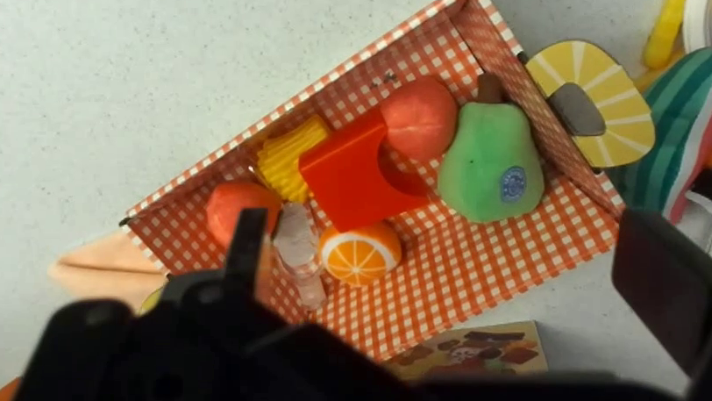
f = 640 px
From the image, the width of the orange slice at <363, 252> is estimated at 57 mm.
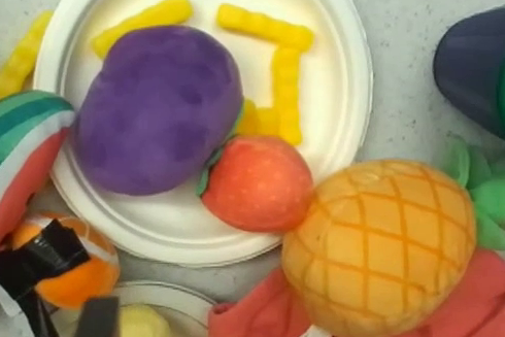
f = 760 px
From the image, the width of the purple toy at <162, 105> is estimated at 62 mm.
